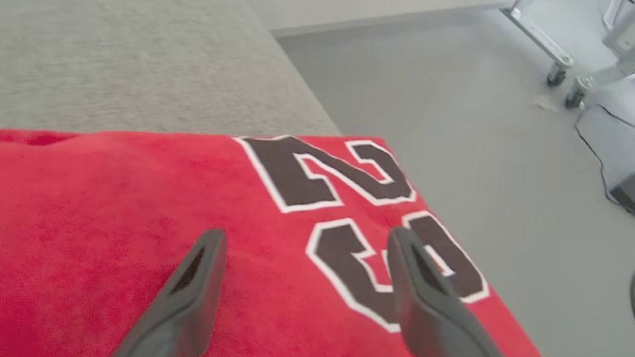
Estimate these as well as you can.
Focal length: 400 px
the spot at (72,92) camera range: 20.3 cm
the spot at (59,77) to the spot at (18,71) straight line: 2.1 cm
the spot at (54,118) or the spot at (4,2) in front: The spot at (54,118)
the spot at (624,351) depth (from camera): 56.3 cm
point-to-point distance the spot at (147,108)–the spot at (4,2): 12.6 cm
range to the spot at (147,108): 20.6 cm
